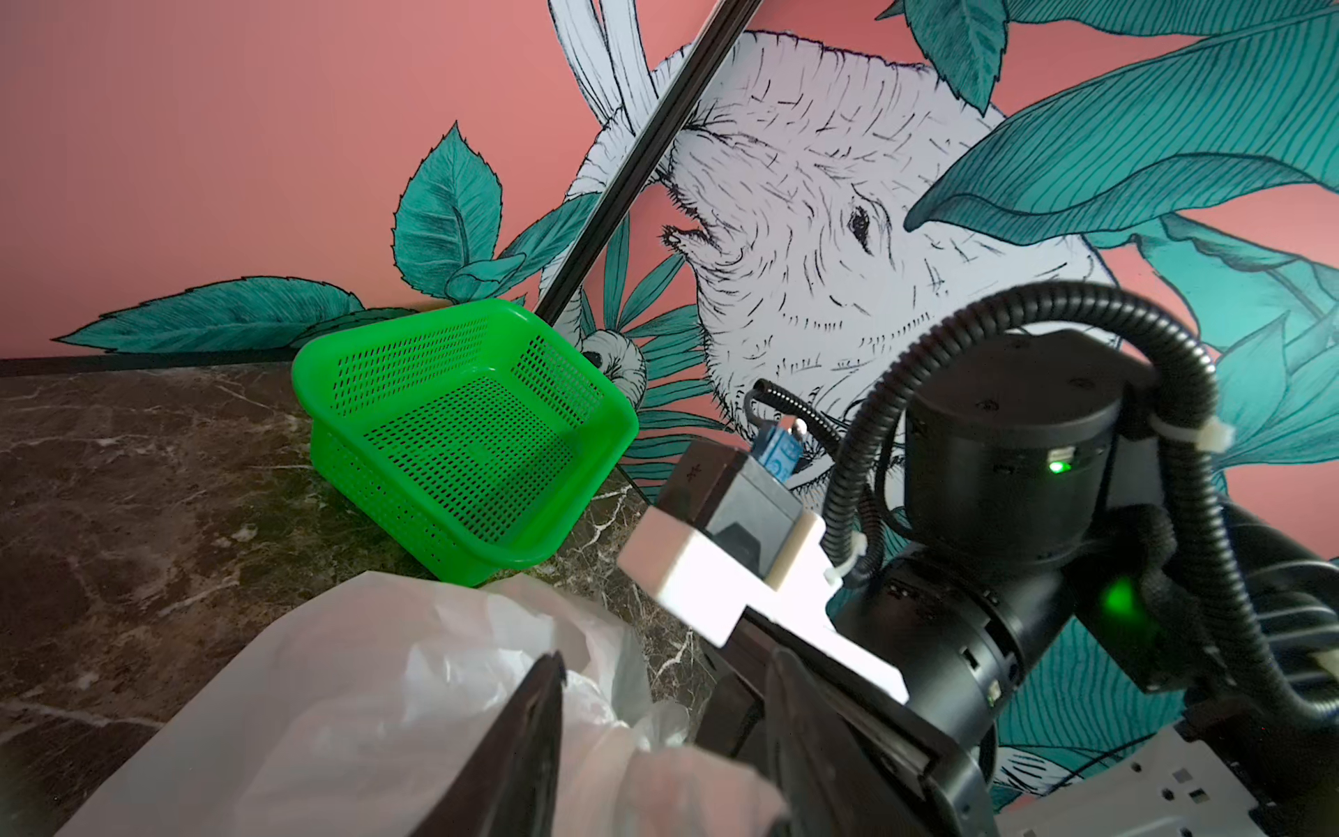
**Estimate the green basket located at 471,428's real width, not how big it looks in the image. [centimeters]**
Approx. 26.8 cm.

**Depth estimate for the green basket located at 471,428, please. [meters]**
Approx. 0.587 m.

